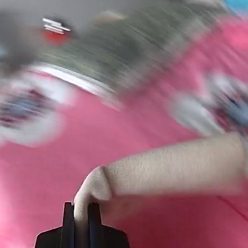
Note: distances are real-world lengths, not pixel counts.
how far apart pixel (170, 216) and pixel (214, 106)
Approximately 210 mm.
Looking at this photo, what's the depth of pixel (29, 23)?
Approximately 1633 mm.
For this image, determine the depth of pixel (111, 211).
Approximately 130 mm.
Give the depth of pixel (27, 131) relative to the camera.
Approximately 418 mm.
